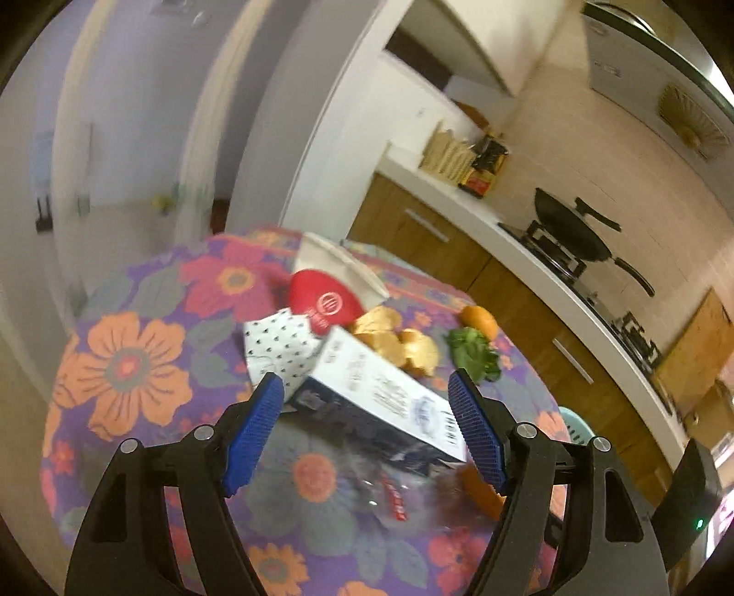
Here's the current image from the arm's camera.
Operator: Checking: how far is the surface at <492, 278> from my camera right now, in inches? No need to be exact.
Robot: 23 inches.
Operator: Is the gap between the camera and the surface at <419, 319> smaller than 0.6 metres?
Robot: Yes.
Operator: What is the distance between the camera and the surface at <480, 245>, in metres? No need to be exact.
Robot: 0.59 metres.
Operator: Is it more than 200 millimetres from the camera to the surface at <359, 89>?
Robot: Yes.
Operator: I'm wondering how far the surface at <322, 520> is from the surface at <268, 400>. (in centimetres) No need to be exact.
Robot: 12 centimetres.
